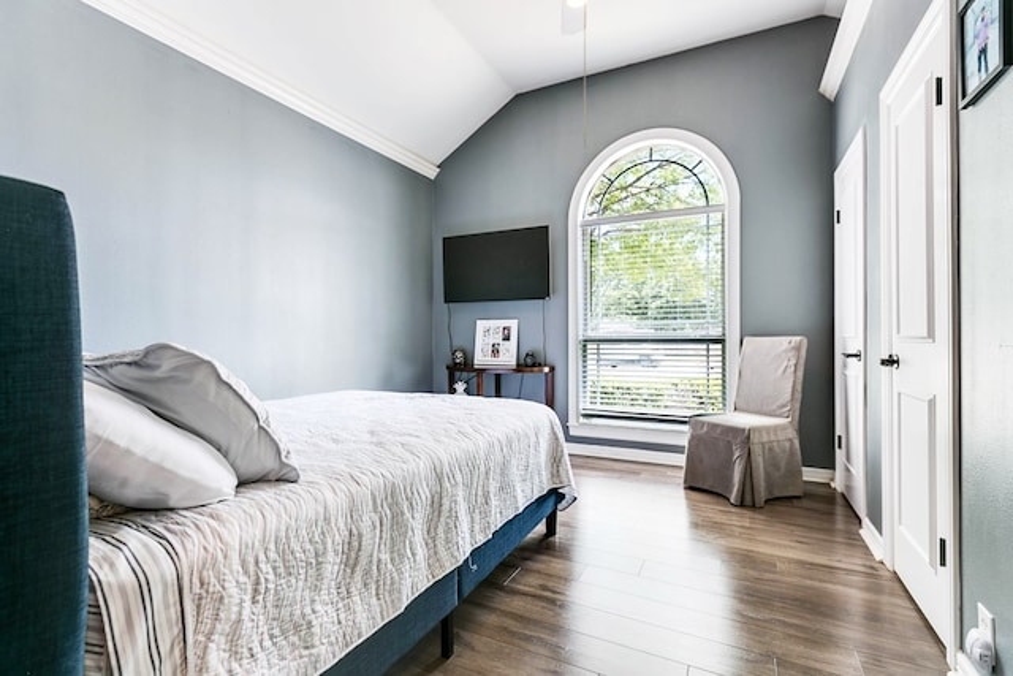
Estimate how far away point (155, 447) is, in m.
0.917
